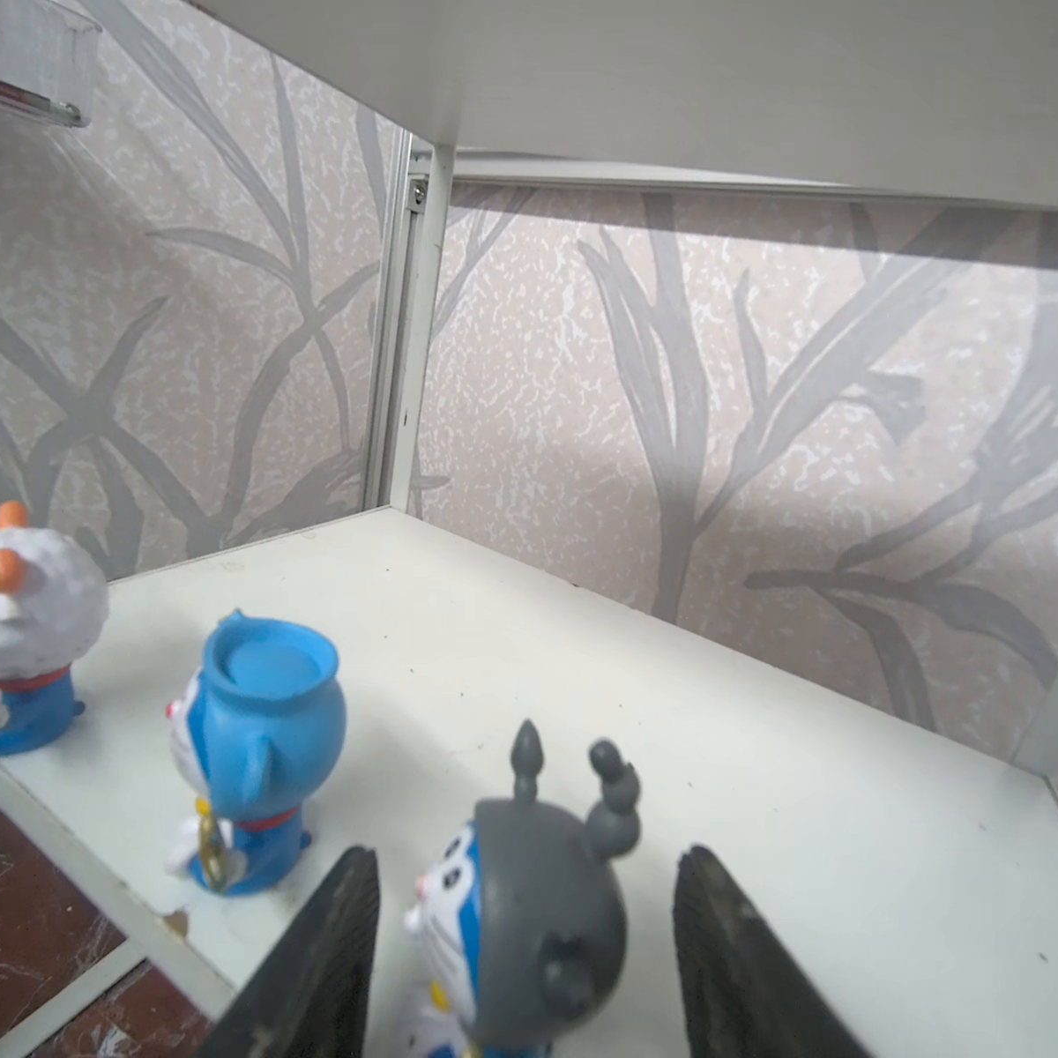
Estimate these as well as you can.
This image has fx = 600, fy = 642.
If someone said the white-hooded toy seen at (14, 604) is nearer the camera than the grey toy seen at (519, 923), would they be right or wrong? Answer: wrong
In 'from the camera, the white-hooded toy seen at (14, 604) is on the ___ of the blue toy seen at (255, 714)', which option is correct, left or right? Answer: left
Viewing this photo upside down, on which side of the grey toy seen at (519, 923) does the blue toy seen at (255, 714) appear: right or left? Answer: right
Does the white-hooded toy seen at (14, 604) appear somewhere other than left of the photo's centre? Answer: no
